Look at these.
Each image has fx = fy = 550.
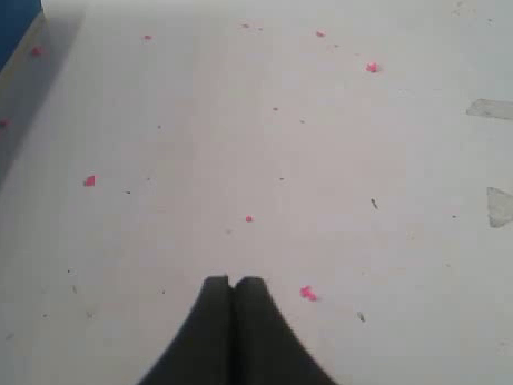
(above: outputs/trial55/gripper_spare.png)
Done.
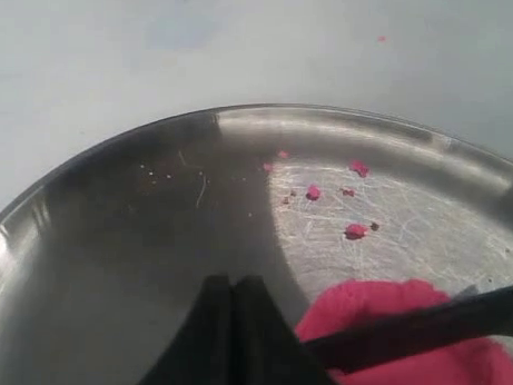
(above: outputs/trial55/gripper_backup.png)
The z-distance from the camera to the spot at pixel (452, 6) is seventeen inches.
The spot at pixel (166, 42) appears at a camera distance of thirteen inches.
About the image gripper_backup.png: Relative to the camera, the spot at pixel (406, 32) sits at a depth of fifteen inches.
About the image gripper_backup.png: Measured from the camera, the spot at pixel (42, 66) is eleven inches away.
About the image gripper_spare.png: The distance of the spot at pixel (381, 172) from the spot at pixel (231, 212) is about four inches.
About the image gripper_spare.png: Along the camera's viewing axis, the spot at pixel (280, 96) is fifteen inches out.
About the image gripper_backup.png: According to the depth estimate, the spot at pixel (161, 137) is nine inches from the camera.
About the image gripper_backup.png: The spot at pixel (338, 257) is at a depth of eight inches.
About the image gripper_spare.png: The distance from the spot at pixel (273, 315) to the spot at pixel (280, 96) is twelve inches.
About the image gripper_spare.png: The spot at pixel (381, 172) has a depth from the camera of thirteen inches.
